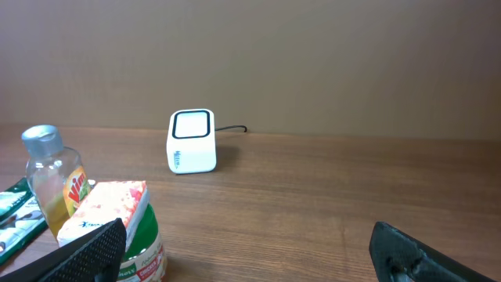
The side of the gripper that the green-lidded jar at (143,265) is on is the left.
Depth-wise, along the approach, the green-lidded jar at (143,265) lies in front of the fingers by 10cm.
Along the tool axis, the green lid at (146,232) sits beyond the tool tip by 11cm.
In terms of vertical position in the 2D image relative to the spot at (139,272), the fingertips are further up.
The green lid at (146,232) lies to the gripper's left.
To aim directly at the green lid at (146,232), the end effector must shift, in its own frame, down.
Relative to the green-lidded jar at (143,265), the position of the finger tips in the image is higher.
